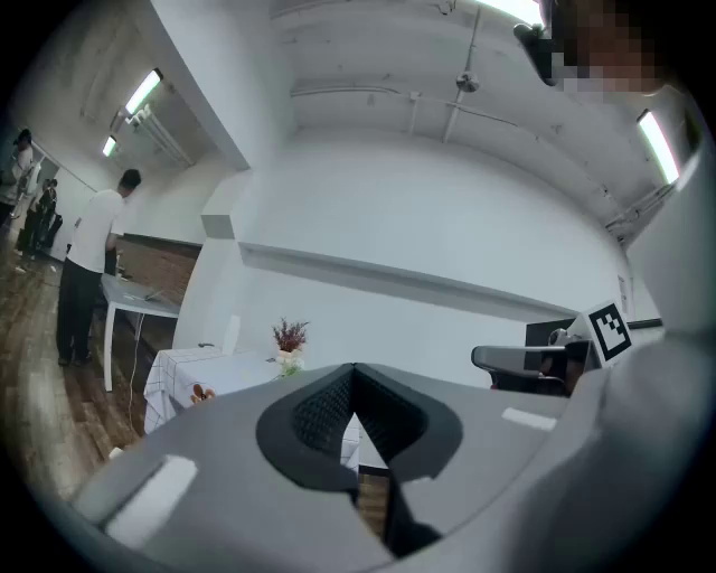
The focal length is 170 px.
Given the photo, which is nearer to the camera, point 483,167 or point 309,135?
point 483,167

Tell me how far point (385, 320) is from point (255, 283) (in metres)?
1.06

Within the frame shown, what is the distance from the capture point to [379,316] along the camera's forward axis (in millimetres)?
1131

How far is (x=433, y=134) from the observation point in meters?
1.39

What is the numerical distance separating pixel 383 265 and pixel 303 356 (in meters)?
0.82

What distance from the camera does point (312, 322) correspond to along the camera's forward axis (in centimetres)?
114.9

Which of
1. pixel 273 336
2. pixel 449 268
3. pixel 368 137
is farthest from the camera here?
pixel 368 137

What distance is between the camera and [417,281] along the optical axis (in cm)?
117.3

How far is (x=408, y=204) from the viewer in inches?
46.17

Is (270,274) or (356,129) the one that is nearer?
(270,274)

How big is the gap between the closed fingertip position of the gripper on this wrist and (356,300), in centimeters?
106.1

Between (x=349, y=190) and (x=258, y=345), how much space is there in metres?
1.39

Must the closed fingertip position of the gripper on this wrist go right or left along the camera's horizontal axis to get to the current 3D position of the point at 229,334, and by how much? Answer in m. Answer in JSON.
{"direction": "left", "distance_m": 0.645}

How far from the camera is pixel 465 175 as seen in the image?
124.2 cm

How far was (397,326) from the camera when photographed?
1.10m

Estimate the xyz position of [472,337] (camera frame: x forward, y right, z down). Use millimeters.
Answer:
(1037, 834, 384)

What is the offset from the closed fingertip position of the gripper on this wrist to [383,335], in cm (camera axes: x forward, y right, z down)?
(98.5, 17.5, 29.2)

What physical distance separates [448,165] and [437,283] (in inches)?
45.92

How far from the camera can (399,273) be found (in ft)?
3.72

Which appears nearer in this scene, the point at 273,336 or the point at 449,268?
the point at 449,268

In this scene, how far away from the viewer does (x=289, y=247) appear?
1.14 m

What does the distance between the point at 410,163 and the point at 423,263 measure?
0.99 meters

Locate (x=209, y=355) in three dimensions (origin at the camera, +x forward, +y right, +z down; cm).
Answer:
(61.3, -68.7, 33.8)

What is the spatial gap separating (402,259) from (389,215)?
0.35 m

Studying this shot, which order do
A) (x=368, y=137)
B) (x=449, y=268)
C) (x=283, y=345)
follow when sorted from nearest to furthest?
(x=283, y=345) < (x=449, y=268) < (x=368, y=137)

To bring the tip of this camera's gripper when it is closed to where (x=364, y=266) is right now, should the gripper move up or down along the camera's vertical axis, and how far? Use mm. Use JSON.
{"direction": "up", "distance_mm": 171}

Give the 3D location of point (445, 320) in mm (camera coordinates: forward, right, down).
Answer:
(1087, 629, 259)
